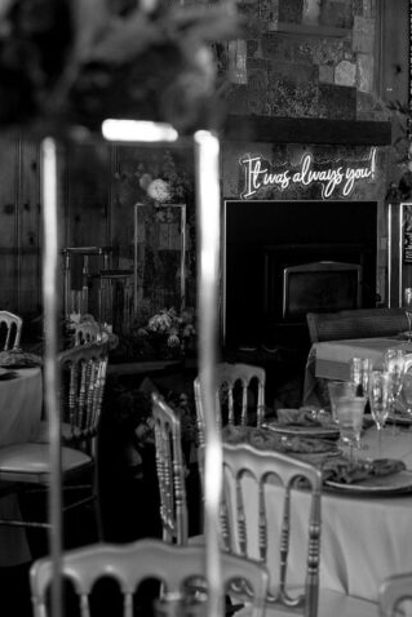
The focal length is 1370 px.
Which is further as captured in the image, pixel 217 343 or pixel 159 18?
pixel 217 343

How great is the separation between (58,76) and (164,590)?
1.50 meters

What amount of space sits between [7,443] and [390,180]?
4.14 m

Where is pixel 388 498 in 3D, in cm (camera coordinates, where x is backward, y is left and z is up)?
(-347, -46, -48)

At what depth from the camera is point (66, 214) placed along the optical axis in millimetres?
8044

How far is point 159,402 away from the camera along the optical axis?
396 centimetres

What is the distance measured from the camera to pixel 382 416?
3974 millimetres

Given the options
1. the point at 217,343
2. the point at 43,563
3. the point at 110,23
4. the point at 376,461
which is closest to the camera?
the point at 110,23

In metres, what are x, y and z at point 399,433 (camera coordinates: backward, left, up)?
(-4.35, -0.62, -0.40)

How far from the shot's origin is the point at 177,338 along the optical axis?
289 inches

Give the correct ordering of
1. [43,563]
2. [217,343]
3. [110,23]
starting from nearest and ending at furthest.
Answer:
1. [110,23]
2. [43,563]
3. [217,343]

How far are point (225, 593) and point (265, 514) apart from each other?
0.71 feet

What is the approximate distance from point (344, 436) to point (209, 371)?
7.45 ft

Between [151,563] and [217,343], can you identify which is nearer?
[151,563]

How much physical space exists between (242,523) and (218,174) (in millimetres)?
4449

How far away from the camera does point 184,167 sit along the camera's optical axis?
25.8 ft

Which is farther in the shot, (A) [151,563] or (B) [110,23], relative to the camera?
(A) [151,563]

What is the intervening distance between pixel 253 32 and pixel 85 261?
1.67 metres

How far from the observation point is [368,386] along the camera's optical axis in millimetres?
4042

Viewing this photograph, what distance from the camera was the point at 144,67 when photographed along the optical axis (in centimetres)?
150

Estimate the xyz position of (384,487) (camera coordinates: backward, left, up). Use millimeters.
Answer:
(-3497, -453, -453)

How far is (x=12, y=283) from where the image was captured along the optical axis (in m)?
7.96

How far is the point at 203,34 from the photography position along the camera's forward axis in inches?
60.5
